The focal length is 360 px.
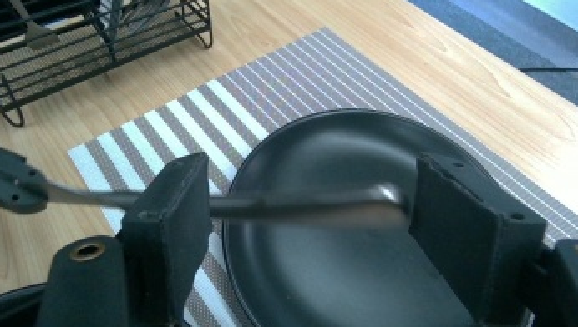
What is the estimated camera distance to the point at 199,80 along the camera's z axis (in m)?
0.361

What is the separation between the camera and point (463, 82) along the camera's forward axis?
38.5 centimetres

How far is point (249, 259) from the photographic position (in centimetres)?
24.5

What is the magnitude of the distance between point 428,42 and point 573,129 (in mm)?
169

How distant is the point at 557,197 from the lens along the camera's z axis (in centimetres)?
31.2

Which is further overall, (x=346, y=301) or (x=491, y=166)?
(x=491, y=166)

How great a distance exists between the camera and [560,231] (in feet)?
0.965

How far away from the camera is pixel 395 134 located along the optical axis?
31.2 centimetres

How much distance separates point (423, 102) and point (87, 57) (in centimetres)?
34.6

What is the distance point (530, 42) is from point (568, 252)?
173.7 cm

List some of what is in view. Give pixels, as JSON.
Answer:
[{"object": "spoon", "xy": [261, 204]}]

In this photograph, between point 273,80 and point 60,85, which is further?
point 273,80

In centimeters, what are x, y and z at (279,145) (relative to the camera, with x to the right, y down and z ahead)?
(-0.8, -1.4, 29.6)

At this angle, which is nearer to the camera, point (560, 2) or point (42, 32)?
point (42, 32)

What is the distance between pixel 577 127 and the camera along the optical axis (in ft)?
1.176

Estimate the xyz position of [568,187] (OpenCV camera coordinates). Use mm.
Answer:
(242, 21, 319)

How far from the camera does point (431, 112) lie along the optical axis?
356 mm

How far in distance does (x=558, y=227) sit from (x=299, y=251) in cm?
21.2
